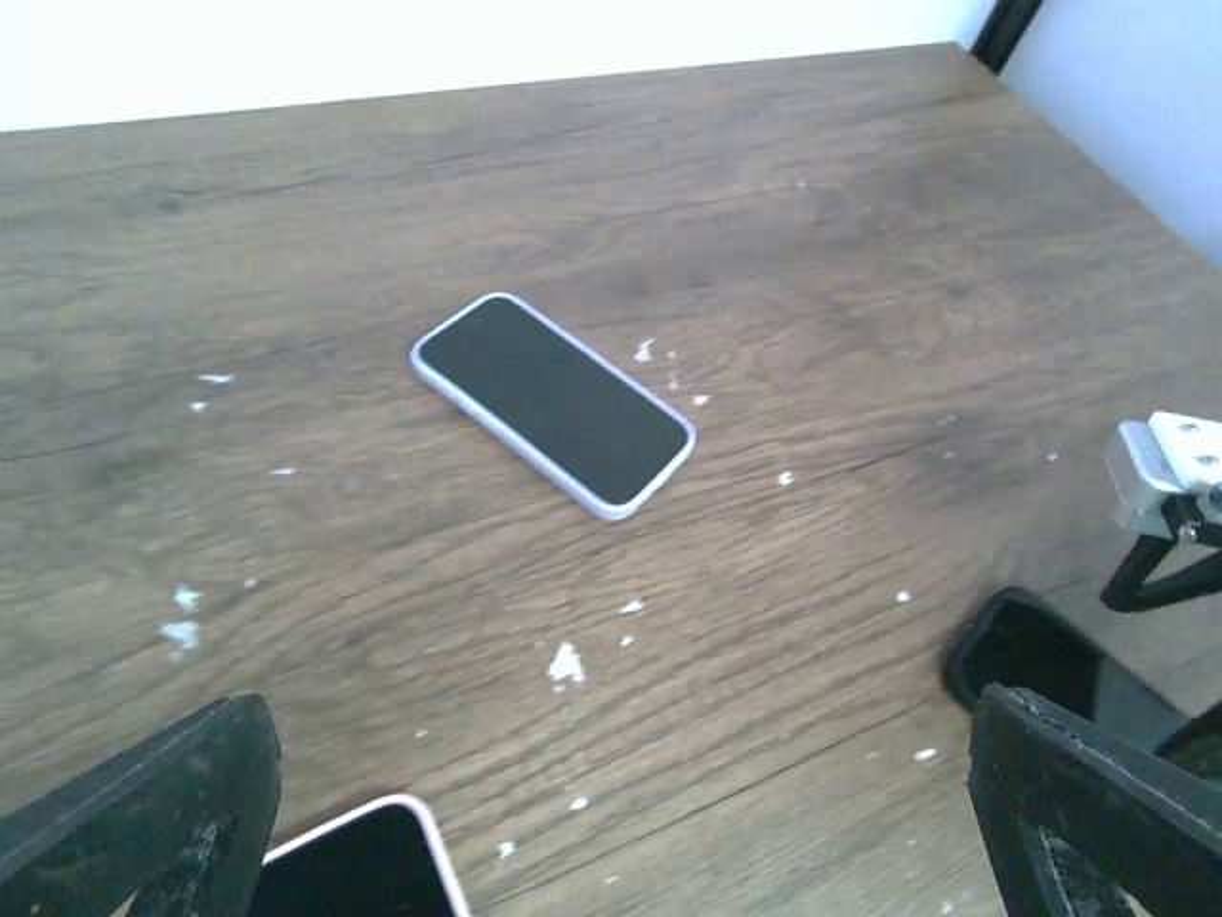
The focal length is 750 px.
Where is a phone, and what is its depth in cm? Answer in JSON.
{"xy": [575, 415], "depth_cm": 39.7}
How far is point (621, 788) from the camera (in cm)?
31.0
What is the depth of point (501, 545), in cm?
36.2
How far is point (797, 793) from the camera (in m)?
0.320
